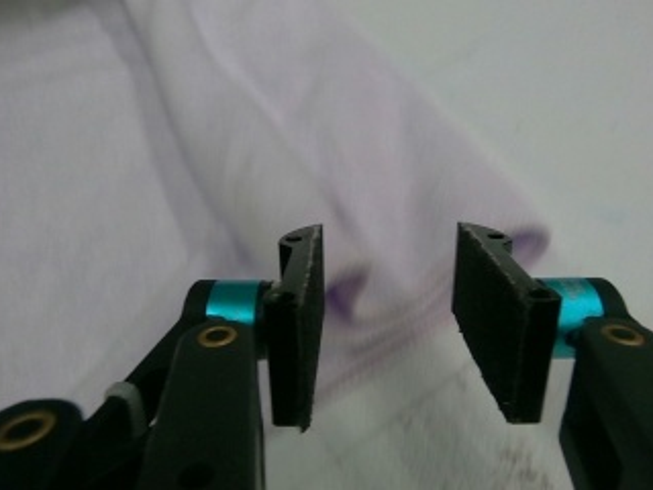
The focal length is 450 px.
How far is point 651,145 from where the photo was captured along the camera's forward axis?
182 mm

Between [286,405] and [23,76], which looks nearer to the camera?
[286,405]

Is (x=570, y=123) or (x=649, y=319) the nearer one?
(x=649, y=319)

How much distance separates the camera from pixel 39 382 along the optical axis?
174mm

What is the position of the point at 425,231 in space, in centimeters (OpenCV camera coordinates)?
(4.0, -0.5, 17.9)

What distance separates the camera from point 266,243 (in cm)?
18.9

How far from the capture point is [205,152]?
0.741 feet

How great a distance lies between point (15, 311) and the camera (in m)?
0.195

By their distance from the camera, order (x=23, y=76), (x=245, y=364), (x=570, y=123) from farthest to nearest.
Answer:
1. (x=23, y=76)
2. (x=570, y=123)
3. (x=245, y=364)

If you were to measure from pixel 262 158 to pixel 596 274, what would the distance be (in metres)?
0.152

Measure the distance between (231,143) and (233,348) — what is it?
17.5cm

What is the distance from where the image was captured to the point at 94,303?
18.9cm

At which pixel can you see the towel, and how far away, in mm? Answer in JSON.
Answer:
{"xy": [66, 154], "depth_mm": 249}

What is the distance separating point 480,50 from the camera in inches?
9.13

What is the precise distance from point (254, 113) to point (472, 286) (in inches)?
6.94

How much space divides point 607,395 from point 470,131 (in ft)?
0.538

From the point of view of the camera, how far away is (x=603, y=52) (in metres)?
0.217

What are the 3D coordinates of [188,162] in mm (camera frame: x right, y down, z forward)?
(-68, -41, 224)
